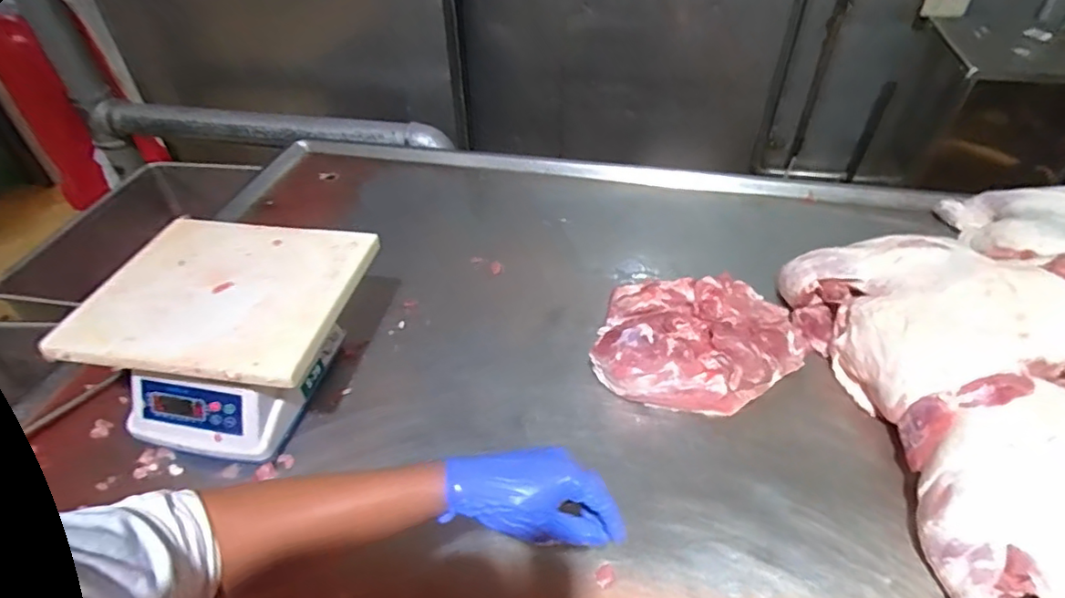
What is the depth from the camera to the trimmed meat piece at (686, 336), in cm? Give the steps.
Edges: (599, 329), (806, 356)
Actual span across the view ≈ 34.0 cm
Span in pixels = sqrt((806 - 599)^2 + (356 - 329)^2) = 209 px
Focal length ≈ 570 px
Depth = focal length * actual span / span in pixels = 570 * 34.0 / 209 = 92.7 cm
